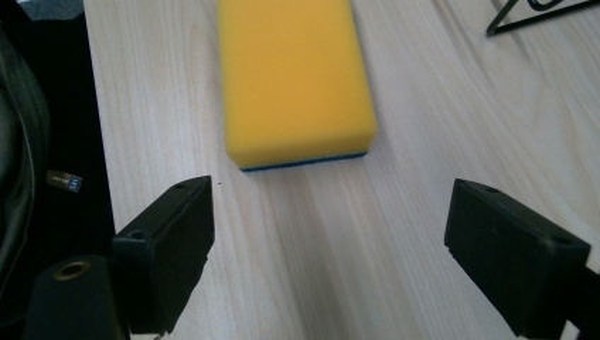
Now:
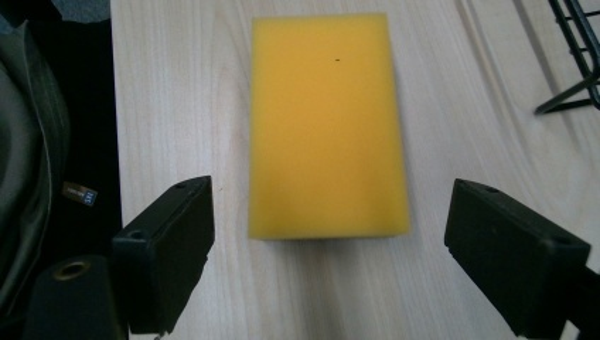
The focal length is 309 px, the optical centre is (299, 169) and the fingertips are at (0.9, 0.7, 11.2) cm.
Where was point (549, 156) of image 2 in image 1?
[504, 71]
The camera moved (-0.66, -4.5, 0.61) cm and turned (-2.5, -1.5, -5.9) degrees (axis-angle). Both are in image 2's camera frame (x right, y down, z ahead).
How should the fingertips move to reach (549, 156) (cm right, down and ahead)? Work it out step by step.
In image 1: (504, 71)
Lens distortion: small
Corrected for the turn = (504, 71) rotated by (2.5, 1.5, 5.9) degrees = (529, 77)
Shift in y = 77 - 156 = -79 px
Pixels from centre = 77 - 169 = -92 px
Depth = (focal length · move down - pixels from centre · move ahead) / shift = (309 · (-4.5) - (-92) · 0.61) / (-79) = (-1390.5 - (-56.12)) / (-79) = -1334.38 / (-79) = 16.9 cm
Right of the camera ≈ 13.9 cm
Down from the camera ≈ -0.7 cm
Offset = (right, down, depth) - fingertips = (13.9, -0.7, 16.9) - (0.9, 0.7, 11.2) = (13.0, -1.4, 5.7) cm
Between the fingers? no
